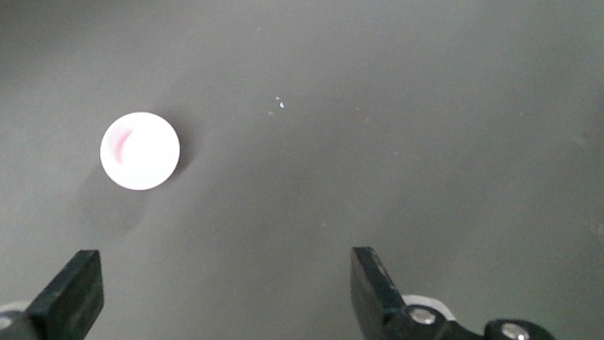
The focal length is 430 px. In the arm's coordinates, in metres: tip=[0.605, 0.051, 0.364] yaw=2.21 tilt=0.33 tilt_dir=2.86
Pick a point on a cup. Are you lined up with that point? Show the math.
Cup: at (140, 151)
Spot straight below the gripper: (168, 200)
Gap right in the image ≈ -0.032 m
Gap up in the image ≈ 0.059 m
Image right, in the arm's axes = (cos(yaw), sin(yaw)) = (cos(2.21), sin(2.21)) = (-0.597, 0.803)
Image up, in the arm's axes = (-sin(yaw), cos(yaw)) = (-0.803, -0.597)
Move = gap right · image right + gap up · image up = -0.032 · (-0.597, 0.803) + 0.059 · (-0.803, -0.597) = (-0.028, -0.061) m
Goal = tip + move = (0.605, 0.051) + (-0.028, -0.061) = (0.577, -0.010) m
Length of the move = √((-0.028)² + (-0.061)²) = 0.067 m
Lined up (within 0.02 m)? 0.067 ≥ 0.02, so no
